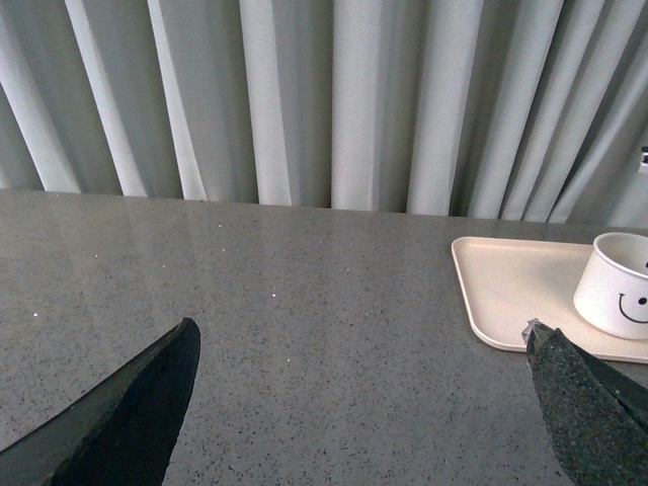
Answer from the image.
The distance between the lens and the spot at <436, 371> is 15.5 inches.
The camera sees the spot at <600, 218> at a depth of 26.5 inches.
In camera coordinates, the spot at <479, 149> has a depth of 25.4 inches.
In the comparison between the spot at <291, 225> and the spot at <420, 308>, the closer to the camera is the spot at <420, 308>.
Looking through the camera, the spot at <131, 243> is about 23.6 inches away.
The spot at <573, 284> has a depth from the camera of 20.4 inches.
